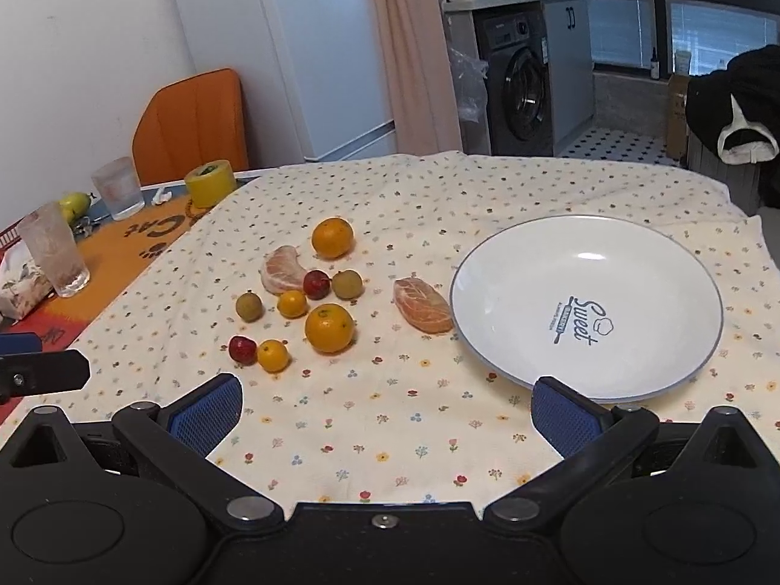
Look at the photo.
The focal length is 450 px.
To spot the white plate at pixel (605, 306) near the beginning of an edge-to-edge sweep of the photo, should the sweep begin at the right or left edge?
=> right
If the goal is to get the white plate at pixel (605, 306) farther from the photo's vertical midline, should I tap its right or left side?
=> left
